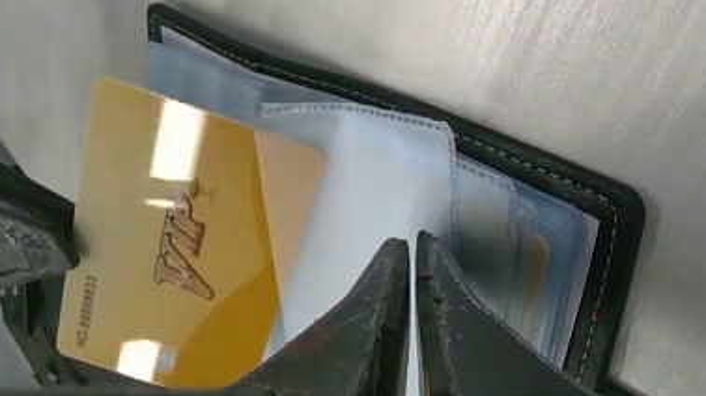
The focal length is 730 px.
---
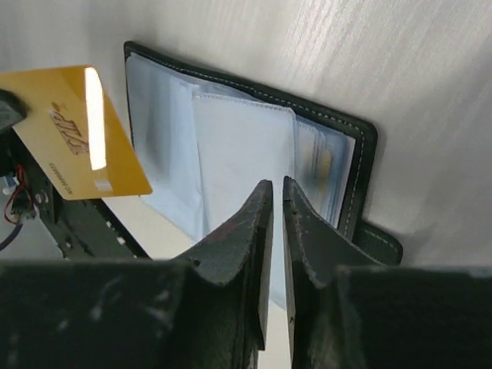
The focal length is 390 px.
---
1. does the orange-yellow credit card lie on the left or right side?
Left.
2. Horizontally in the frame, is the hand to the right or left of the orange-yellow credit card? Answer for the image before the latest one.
Right.
